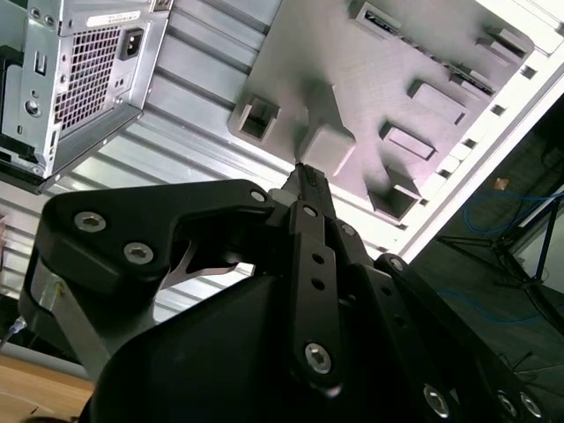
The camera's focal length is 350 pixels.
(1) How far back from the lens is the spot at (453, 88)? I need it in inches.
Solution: Maybe 12.9 in.
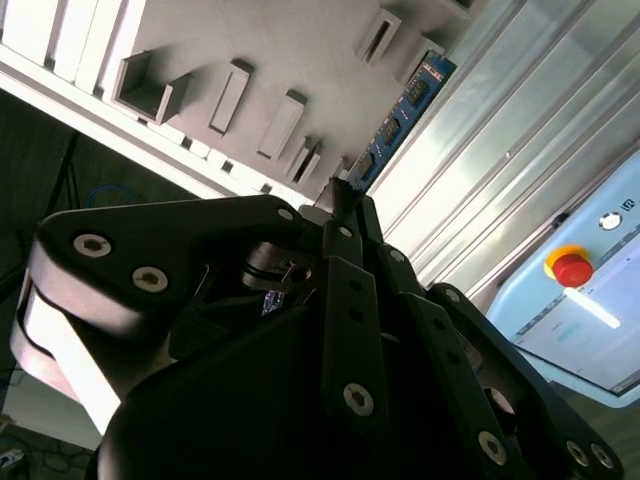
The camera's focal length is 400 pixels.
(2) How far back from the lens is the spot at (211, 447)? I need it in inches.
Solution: Maybe 2.2 in.
